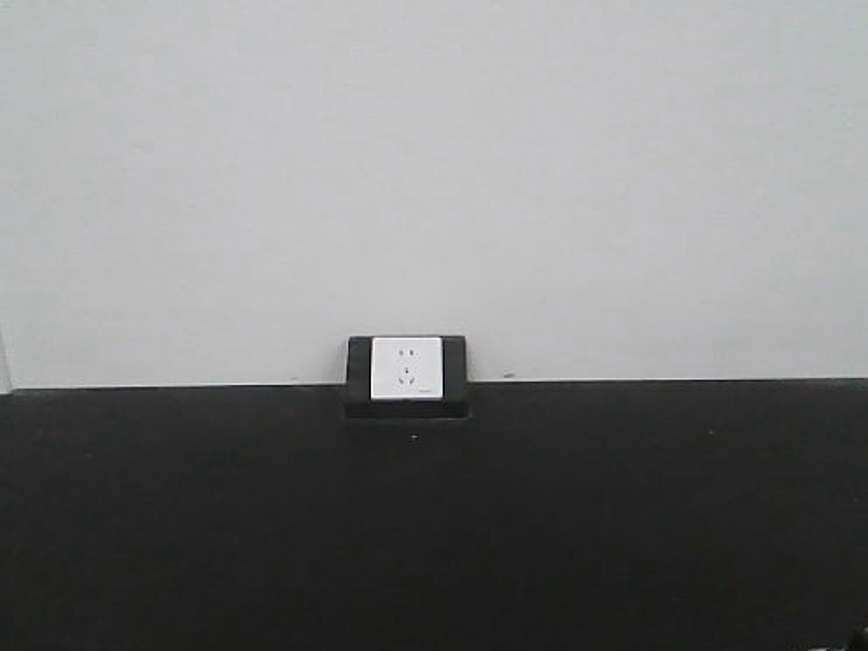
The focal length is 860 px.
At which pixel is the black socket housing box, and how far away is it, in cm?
(412, 377), 103.5 cm
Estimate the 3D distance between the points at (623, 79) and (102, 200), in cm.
61.6
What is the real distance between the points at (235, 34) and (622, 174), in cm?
45.9
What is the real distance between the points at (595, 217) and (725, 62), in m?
0.222
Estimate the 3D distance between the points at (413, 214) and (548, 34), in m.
0.252
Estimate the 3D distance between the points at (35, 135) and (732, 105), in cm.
78.8
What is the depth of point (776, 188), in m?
1.028
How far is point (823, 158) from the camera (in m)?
1.018
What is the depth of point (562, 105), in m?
0.969
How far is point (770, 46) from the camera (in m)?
0.961
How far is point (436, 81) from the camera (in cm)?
95.7
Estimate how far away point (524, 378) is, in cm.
110.9
